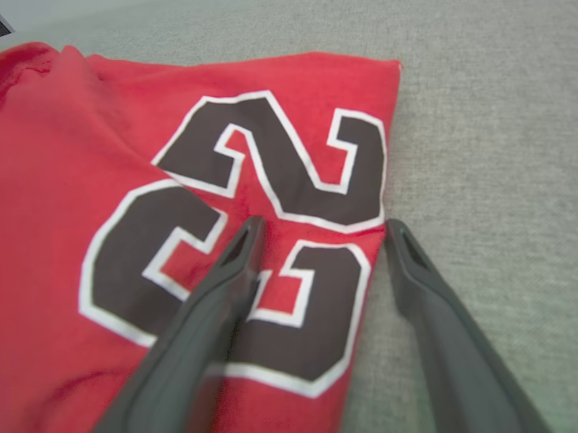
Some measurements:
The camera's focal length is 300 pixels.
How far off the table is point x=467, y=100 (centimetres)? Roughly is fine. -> around 0 centimeters
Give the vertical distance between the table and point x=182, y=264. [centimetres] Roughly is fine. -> around 2 centimeters
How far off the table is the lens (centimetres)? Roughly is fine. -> around 9 centimeters
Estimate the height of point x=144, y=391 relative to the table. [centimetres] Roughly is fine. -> around 3 centimeters
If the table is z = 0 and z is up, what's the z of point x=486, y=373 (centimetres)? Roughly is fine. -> around 2 centimeters
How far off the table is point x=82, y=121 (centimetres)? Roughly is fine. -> around 3 centimeters
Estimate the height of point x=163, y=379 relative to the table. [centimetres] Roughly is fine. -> around 3 centimeters
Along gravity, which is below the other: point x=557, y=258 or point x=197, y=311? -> point x=557, y=258
